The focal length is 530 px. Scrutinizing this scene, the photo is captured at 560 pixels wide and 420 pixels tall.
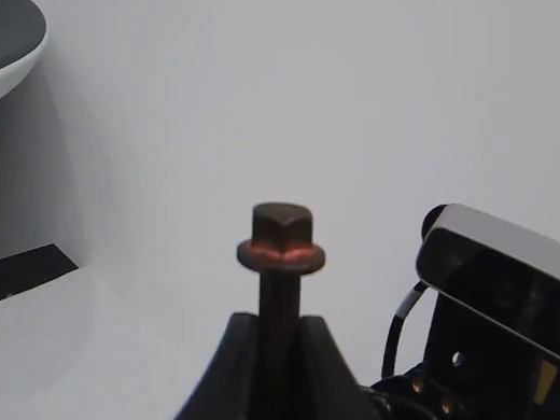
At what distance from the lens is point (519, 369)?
0.183 metres

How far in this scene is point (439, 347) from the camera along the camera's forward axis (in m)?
0.198

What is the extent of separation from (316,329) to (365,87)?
368 millimetres

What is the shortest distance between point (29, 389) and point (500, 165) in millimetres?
436

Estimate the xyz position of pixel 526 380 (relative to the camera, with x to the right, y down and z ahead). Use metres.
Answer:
(0.082, 0.057, 0.183)

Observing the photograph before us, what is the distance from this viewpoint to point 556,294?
0.535ft

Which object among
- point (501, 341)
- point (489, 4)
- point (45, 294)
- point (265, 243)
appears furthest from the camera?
point (45, 294)

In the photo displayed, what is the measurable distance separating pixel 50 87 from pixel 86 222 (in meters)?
0.141

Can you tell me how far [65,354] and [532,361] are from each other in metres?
0.449

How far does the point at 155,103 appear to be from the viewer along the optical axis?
50.5 centimetres

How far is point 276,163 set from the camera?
488 millimetres

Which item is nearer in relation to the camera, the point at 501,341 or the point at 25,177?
the point at 501,341

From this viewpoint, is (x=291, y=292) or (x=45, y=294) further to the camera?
(x=45, y=294)

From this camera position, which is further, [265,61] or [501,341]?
[265,61]

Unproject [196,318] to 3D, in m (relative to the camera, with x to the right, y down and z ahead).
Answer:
(-0.086, 0.112, 0.549)

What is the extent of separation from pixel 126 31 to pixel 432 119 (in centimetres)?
28.9

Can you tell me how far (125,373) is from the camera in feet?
1.746

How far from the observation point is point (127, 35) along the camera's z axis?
19.49 inches

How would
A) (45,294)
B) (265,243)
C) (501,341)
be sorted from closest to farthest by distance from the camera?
(265,243) → (501,341) → (45,294)

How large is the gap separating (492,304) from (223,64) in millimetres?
367

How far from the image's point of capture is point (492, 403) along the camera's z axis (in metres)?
0.187

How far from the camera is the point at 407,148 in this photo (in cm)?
44.9

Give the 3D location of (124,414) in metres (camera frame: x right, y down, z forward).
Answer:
(-0.144, 0.189, 0.497)
